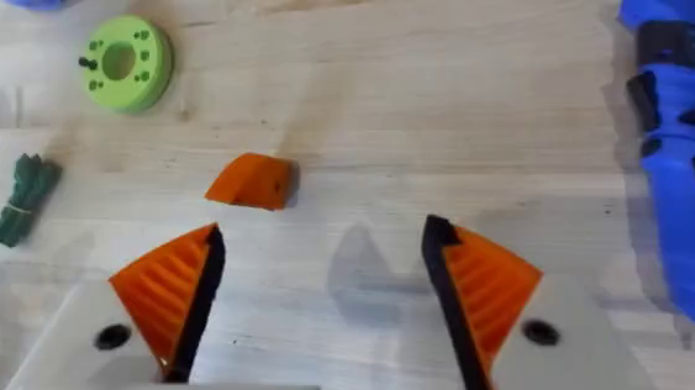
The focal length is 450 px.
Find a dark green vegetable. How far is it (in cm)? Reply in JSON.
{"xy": [20, 196], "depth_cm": 43.5}
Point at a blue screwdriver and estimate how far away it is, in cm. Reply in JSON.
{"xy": [665, 136], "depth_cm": 26.9}
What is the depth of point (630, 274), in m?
0.30
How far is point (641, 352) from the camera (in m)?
0.29
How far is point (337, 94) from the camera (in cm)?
36.9
